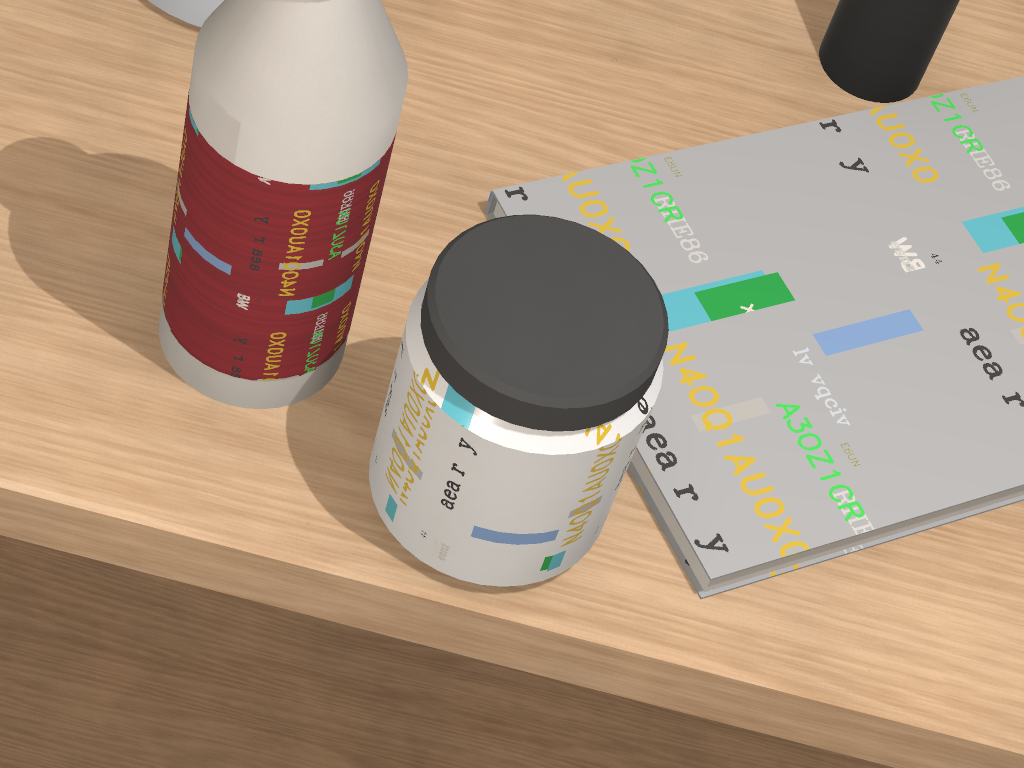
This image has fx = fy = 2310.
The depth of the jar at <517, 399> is 0.635m.
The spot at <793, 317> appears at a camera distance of 0.786m.
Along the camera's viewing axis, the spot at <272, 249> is 0.671m out.
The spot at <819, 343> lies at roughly 0.781m from the camera.
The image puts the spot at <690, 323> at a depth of 0.775m.
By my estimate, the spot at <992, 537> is 0.761m from the camera.
